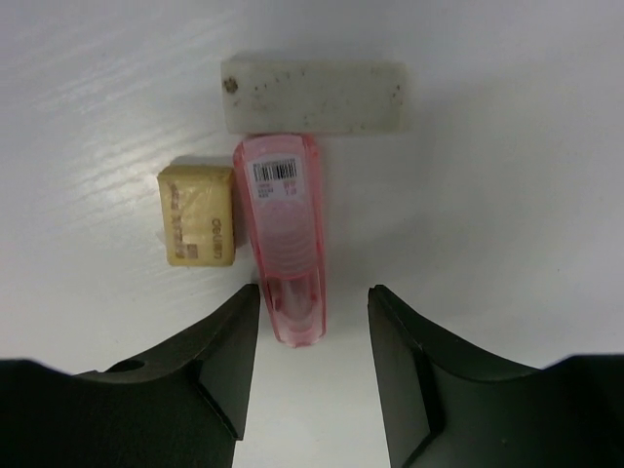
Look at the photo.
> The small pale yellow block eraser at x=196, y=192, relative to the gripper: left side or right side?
Left.
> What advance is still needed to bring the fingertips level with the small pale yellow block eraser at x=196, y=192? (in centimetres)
0.8 centimetres.
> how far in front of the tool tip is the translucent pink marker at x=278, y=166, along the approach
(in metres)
0.013 metres.
